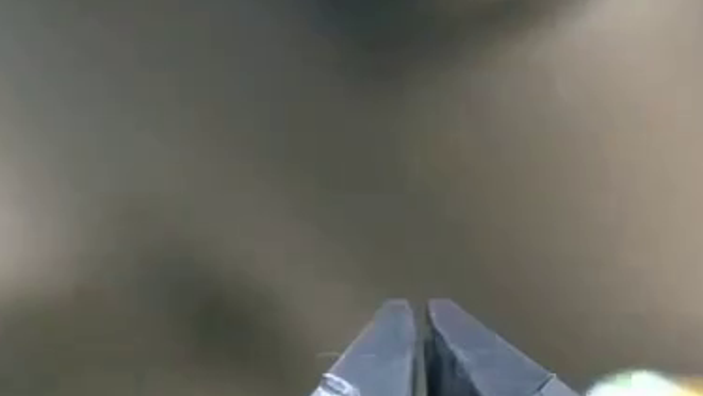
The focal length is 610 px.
Prompt: The spot at pixel (x=460, y=244) and the spot at pixel (x=696, y=115): which of them is farther from the lens?
Response: The spot at pixel (x=696, y=115).

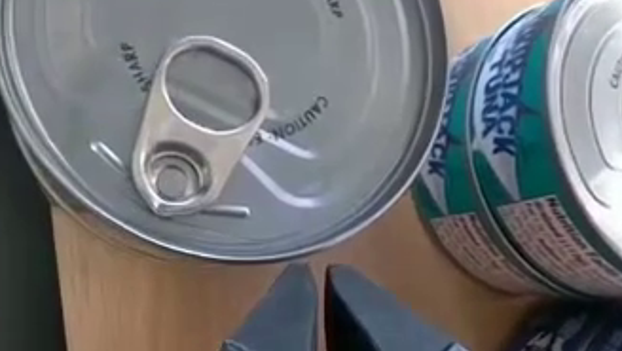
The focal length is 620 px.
Prompt: The spot at pixel (x=558, y=150) and the spot at pixel (x=23, y=285): which of them is farther from the lens?
Response: The spot at pixel (x=23, y=285).

